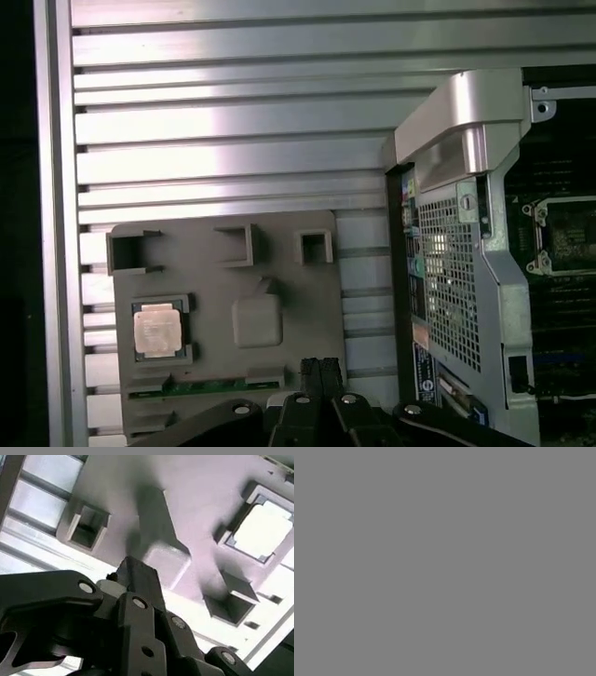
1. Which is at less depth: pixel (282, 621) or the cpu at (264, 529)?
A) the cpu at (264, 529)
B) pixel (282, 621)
A
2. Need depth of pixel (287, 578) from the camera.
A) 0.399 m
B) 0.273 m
A
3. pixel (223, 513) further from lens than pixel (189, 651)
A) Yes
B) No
A
